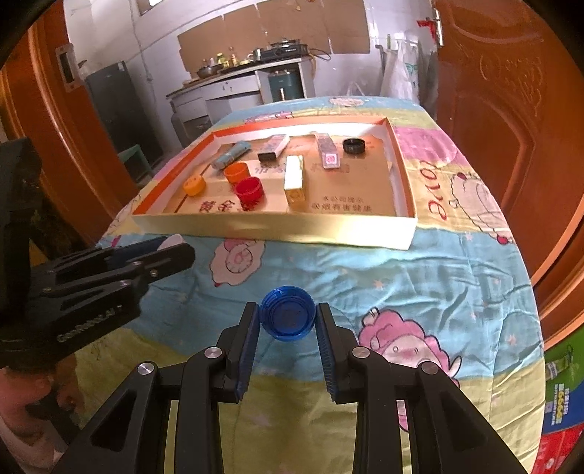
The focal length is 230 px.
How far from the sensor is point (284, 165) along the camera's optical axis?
0.275 meters

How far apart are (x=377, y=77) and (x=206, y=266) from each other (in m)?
2.076

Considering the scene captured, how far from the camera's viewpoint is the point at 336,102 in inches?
18.89

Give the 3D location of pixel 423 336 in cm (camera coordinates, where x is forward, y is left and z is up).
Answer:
(11.7, -8.4, -6.2)

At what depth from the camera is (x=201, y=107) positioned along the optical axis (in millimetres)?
1600

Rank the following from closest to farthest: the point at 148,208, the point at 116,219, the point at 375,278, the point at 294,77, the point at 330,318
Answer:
the point at 330,318 < the point at 375,278 < the point at 148,208 < the point at 116,219 < the point at 294,77

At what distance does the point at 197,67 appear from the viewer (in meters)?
1.714

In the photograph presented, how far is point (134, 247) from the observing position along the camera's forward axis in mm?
146

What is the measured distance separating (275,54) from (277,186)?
152.7cm

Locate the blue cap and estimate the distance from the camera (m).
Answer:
(288,315), 0.121 m

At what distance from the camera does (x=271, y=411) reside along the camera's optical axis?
104mm

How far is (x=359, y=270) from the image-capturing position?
6.28 inches

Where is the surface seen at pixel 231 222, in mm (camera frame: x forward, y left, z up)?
(192, 52, 13)

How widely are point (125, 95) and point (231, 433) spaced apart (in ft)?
9.938

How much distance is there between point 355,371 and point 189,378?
5.6 centimetres

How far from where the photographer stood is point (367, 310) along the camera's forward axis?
0.139 metres

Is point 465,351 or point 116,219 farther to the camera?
point 116,219

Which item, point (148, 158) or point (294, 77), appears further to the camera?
point (148, 158)
